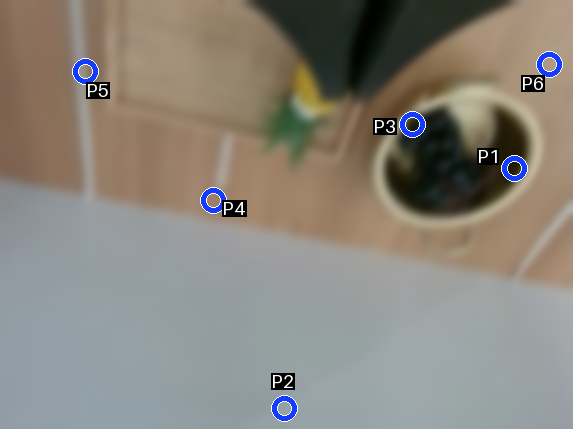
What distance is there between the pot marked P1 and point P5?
approx. 46.6 centimeters

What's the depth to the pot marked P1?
approx. 45.3 centimeters

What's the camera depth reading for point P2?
approx. 41.9 centimeters

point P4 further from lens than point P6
yes

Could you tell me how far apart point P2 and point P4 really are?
approx. 26.8 centimeters

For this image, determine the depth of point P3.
approx. 39.9 centimeters

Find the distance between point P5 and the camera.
approx. 46.0 centimeters

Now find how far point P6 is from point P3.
approx. 17.3 centimeters

